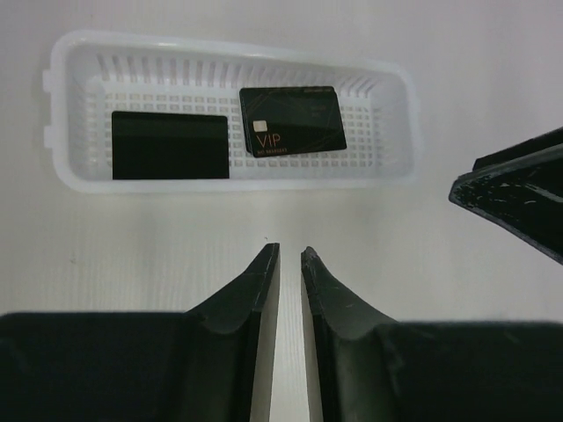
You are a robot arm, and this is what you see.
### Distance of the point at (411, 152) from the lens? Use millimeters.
Its depth is about 293 millimeters.

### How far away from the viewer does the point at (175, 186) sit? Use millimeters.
It's about 230 millimeters away.

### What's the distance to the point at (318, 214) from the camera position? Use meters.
The depth is 0.300 meters.

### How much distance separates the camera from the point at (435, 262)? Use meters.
Its depth is about 0.335 meters.

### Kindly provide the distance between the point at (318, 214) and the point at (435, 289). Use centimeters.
~14.2 centimeters

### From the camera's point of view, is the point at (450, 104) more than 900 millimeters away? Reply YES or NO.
NO

